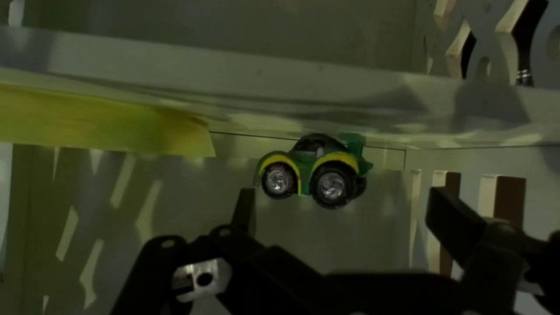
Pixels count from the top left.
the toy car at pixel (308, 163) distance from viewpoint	21.4 cm
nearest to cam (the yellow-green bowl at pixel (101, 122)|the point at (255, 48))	The yellow-green bowl at pixel (101, 122)
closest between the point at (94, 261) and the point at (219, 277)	The point at (219, 277)
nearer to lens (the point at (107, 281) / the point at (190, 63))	The point at (190, 63)
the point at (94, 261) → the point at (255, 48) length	26.7 cm
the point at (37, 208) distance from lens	30.9 cm
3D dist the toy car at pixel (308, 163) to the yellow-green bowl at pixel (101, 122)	12.2 cm
